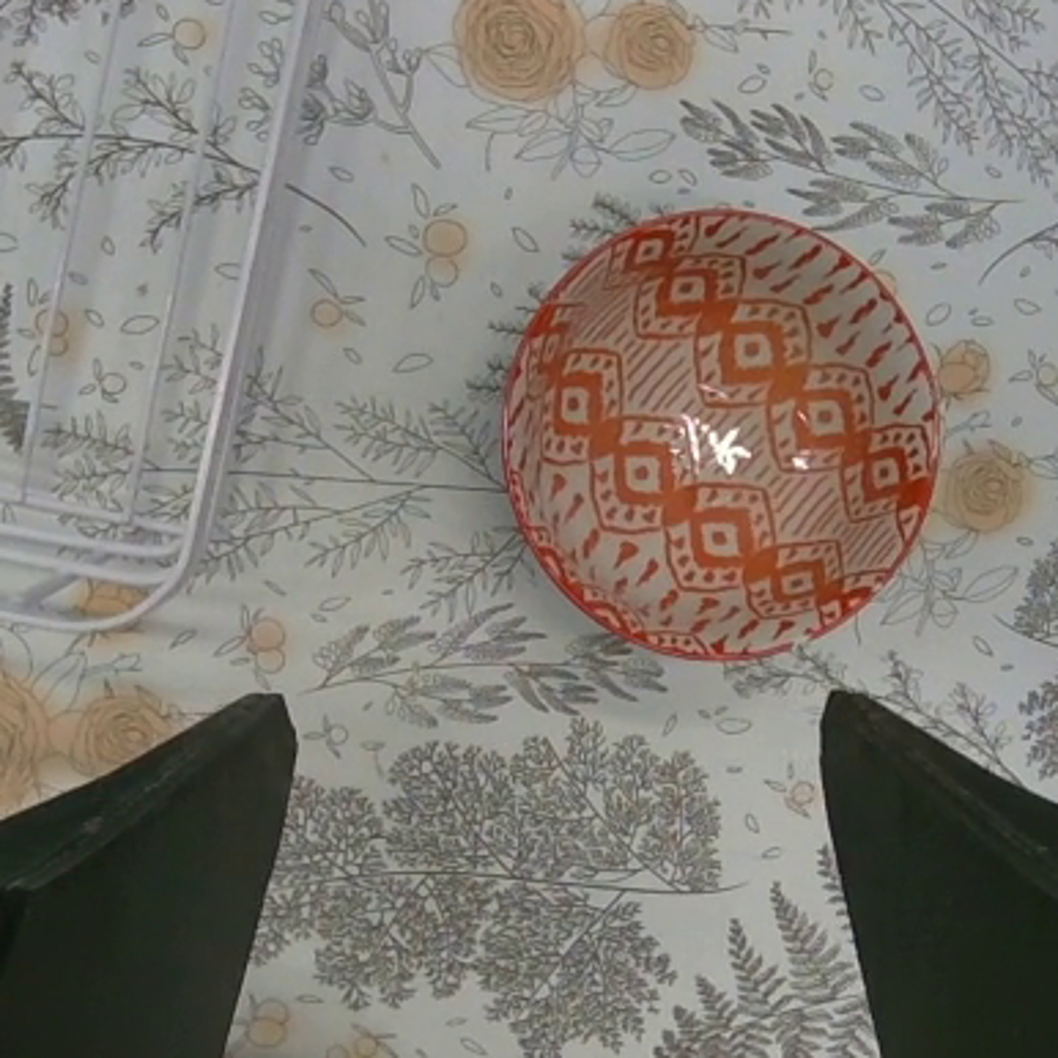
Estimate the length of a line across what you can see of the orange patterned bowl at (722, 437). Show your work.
Actual size ≈ 11.7 cm
Edges: (722, 212), (722, 659)
Apparent size = 659 − 212 = 447 px
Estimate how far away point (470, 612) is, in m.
0.330
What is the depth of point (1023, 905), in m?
0.085
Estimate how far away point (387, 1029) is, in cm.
33.1
